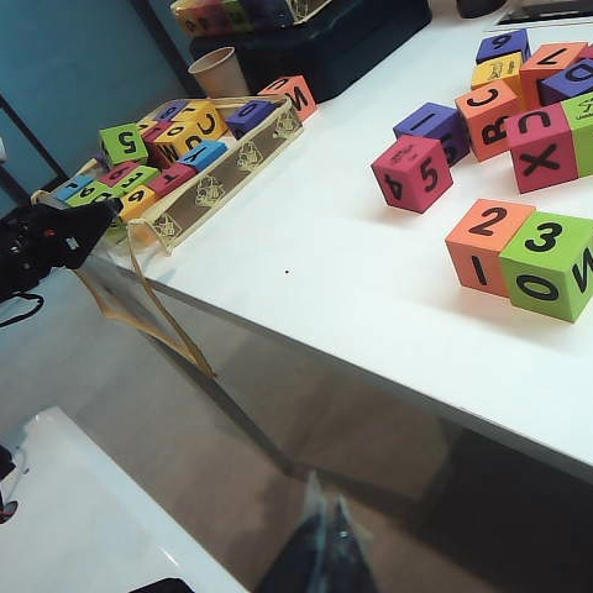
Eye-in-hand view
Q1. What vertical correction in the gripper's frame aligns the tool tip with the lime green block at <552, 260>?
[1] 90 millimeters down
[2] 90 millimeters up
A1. 1

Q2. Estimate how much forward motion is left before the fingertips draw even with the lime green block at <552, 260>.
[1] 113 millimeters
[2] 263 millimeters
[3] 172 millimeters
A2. 2

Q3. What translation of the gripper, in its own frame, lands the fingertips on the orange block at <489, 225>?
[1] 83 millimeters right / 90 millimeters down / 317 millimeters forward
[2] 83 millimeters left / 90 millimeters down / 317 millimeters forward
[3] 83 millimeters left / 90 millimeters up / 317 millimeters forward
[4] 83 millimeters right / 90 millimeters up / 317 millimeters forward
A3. 1

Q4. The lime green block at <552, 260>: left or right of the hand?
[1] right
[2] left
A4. 1

